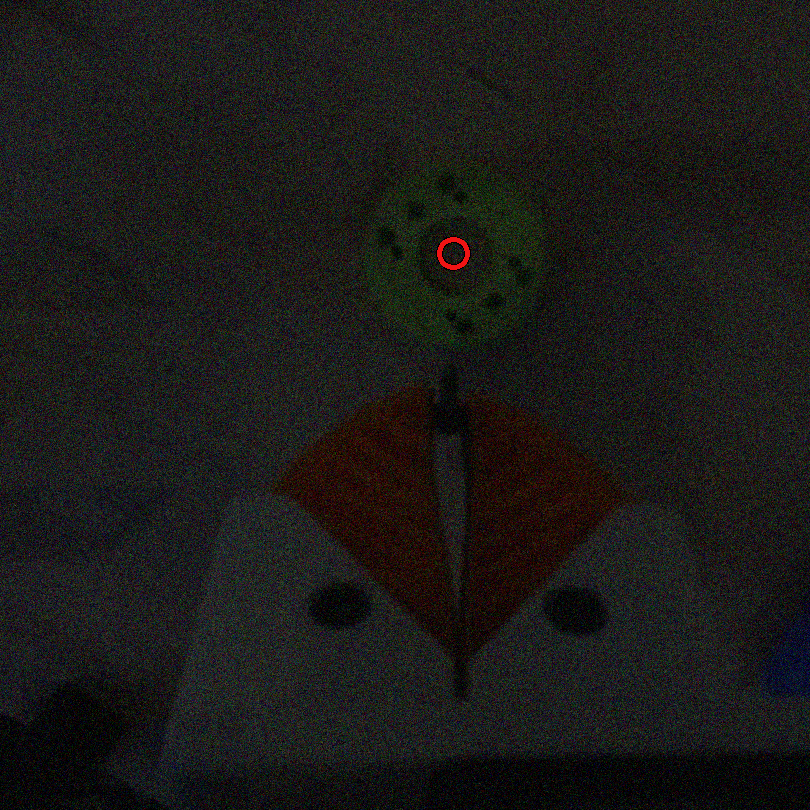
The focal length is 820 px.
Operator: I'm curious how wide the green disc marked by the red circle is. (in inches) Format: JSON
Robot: {"result_in": 3.4}
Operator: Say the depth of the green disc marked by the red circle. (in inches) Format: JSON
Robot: {"result_in": 16.3}
